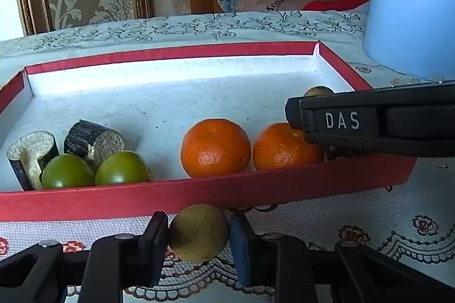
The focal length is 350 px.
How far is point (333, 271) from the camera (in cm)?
8.9
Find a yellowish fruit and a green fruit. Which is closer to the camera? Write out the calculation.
Yellowish fruit: at (197, 230), depth ≈ 13.6 cm
Green fruit: at (67, 171), depth ≈ 19.0 cm
Depths: 13.6 < 19.0
Closer: yellowish fruit
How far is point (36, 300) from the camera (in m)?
0.066
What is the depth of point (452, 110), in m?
0.074
